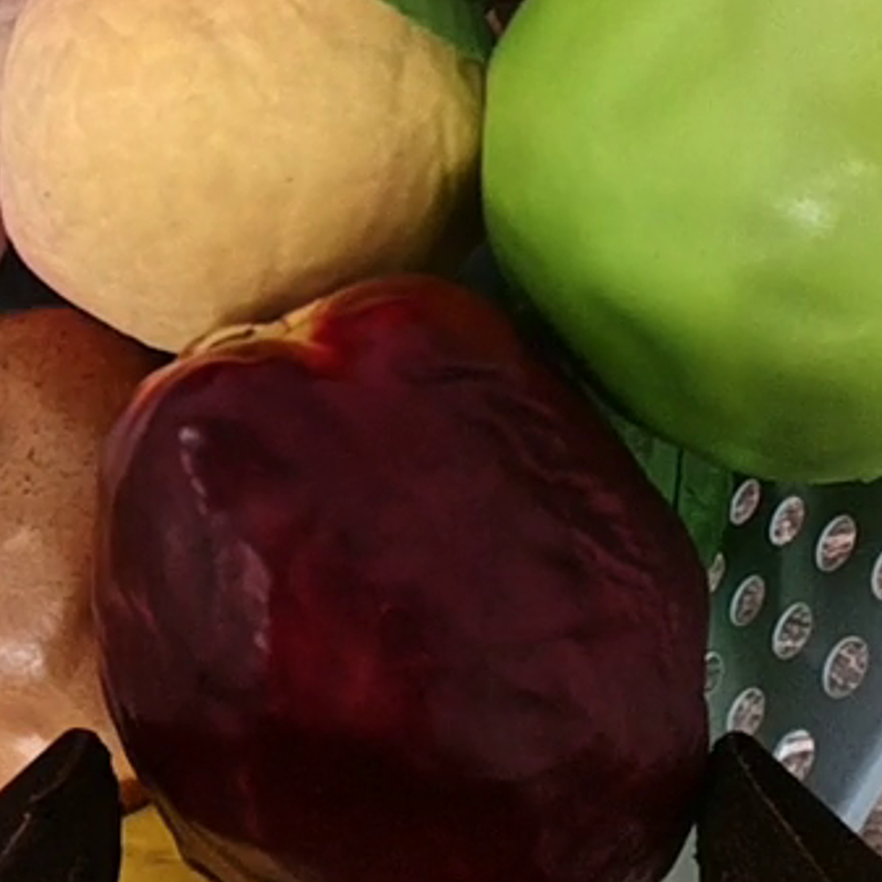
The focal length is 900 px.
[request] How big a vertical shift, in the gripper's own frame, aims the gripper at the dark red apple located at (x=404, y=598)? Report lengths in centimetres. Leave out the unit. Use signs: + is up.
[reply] 3.6
